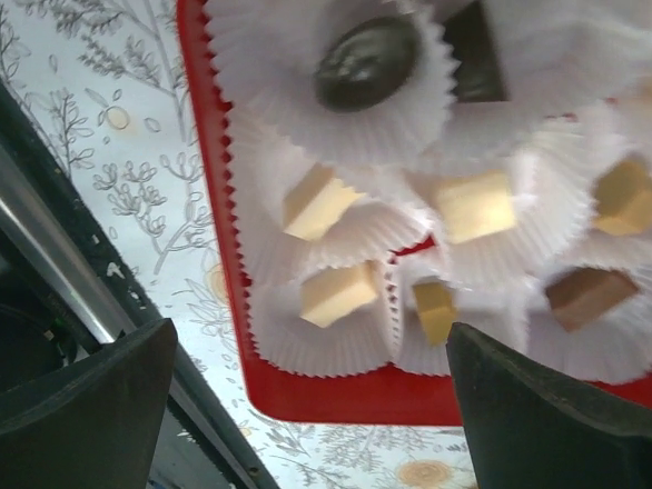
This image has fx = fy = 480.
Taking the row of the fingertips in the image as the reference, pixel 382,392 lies below it.
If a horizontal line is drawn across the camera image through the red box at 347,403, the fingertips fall above it.
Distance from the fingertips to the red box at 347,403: 8.4 centimetres.
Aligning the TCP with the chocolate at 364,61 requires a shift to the right.
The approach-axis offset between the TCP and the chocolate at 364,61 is 6.9 centimetres.
